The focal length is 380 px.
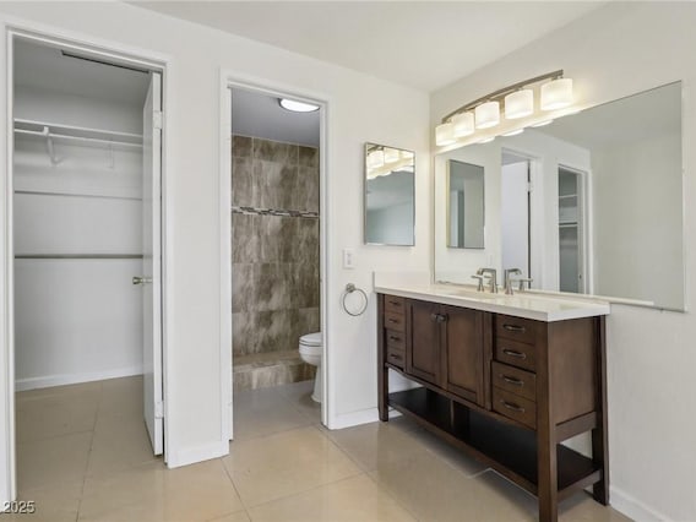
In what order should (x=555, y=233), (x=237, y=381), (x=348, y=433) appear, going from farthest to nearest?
(x=237, y=381)
(x=348, y=433)
(x=555, y=233)

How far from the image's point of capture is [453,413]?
2.06 m

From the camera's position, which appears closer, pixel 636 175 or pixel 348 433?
pixel 636 175

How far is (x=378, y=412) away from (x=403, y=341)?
0.57 meters

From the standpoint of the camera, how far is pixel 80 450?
83.7 inches

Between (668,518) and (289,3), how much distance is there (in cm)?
271

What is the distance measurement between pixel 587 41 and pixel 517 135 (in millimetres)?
509

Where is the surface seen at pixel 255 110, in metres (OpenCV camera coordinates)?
(-0.72, -1.18, 3.03)

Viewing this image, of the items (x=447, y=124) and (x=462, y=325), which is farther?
(x=447, y=124)

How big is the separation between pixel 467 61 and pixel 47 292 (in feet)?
11.4

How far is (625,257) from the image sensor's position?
5.37ft

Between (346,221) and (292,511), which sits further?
(346,221)

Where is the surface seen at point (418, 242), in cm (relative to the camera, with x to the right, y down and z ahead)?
(50, -13, 270)

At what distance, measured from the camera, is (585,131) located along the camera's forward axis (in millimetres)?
1793

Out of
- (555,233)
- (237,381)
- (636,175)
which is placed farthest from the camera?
(237,381)

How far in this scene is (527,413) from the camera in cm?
155

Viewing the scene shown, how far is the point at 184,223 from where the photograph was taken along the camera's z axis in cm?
200

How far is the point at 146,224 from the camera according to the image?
2258 millimetres

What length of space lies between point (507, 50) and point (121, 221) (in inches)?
124

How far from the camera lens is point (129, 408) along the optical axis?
267 centimetres

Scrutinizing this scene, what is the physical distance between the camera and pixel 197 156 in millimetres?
2029

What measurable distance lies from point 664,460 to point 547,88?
1709 millimetres

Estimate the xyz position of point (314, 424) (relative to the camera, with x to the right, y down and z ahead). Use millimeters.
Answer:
(-213, 1047, 2457)
